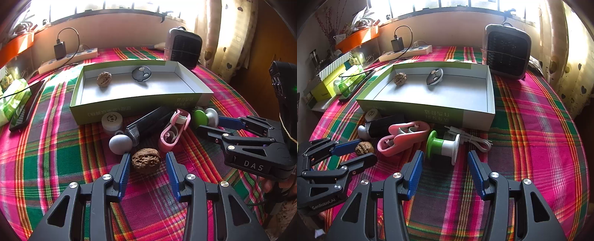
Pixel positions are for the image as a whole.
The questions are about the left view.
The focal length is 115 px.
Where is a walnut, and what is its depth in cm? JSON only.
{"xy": [146, 160], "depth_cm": 10.4}
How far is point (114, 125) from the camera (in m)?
0.13
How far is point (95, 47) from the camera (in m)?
0.41
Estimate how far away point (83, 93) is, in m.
0.19
